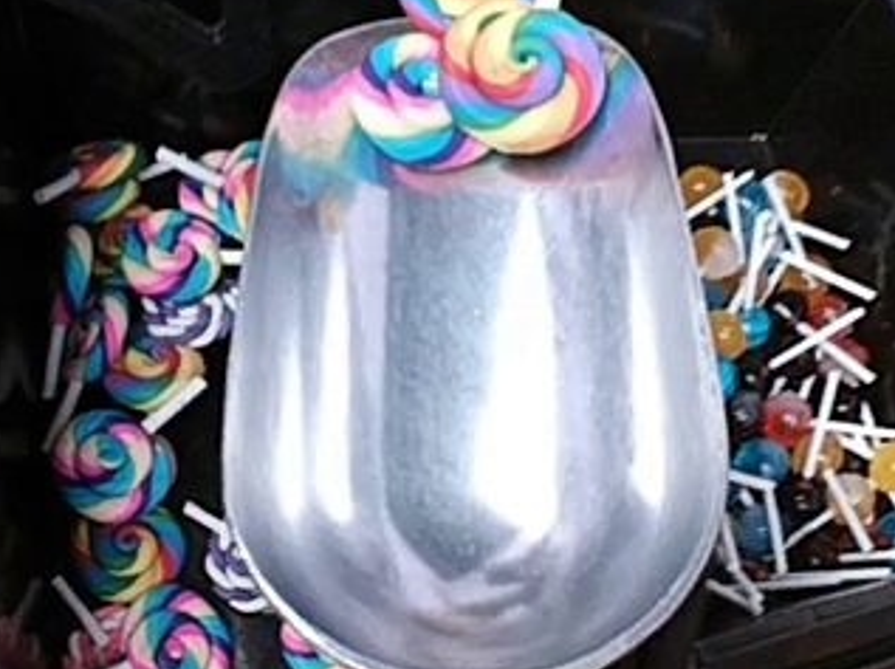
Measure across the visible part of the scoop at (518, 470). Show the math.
Actual size ≈ 5.6 cm
Edges: (225, 450), (724, 485)
Size in the image = √((724 − 225)² + (485 − 450)²) = 500 px
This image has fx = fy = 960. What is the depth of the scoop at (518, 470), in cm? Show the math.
Distance = focal length × actual size ÷ size in the image = 960 × 5.6 ÷ 500 = 10.8 cm
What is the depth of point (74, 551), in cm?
18.7
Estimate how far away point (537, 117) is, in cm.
13.5
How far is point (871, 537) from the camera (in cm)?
22.3
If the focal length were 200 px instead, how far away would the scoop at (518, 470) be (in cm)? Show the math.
Distance = focal length × actual size ÷ size in the image = 200 × 5.6 ÷ 500 = 2.2 cm
